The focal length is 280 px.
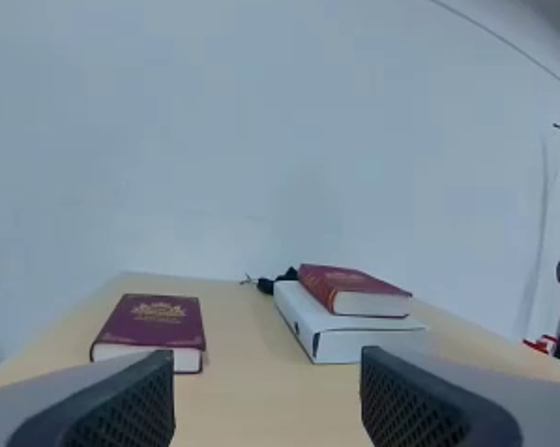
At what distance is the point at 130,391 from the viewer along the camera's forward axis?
0.208ft

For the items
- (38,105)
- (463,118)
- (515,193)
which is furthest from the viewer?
(515,193)

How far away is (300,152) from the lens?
94.1 centimetres

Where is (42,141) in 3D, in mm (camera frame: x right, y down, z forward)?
(-774, -265, 732)

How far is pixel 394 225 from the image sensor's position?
3.442ft

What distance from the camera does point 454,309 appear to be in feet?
3.820

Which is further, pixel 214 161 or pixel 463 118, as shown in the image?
pixel 463 118

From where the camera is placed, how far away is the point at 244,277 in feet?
3.036

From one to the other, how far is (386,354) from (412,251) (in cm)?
111.4

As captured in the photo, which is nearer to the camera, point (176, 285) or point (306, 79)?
point (176, 285)

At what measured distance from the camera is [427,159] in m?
1.073

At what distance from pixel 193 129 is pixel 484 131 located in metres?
1.293

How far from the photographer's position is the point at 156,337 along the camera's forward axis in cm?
36.8

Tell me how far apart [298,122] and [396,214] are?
50.6cm

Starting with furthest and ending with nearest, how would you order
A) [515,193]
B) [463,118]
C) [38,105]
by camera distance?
[515,193] > [463,118] > [38,105]

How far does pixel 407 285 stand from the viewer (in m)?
1.085

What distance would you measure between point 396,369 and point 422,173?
1158 millimetres

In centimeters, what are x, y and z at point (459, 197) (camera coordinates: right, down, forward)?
(78.9, -11.1, 112.8)

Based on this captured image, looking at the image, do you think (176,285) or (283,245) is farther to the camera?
(283,245)

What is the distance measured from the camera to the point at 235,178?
2.939ft

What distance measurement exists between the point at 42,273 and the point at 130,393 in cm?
102.4

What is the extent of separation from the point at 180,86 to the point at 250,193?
42.1 centimetres

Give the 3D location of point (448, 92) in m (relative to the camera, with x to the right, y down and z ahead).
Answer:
(0.753, -0.577, 1.088)
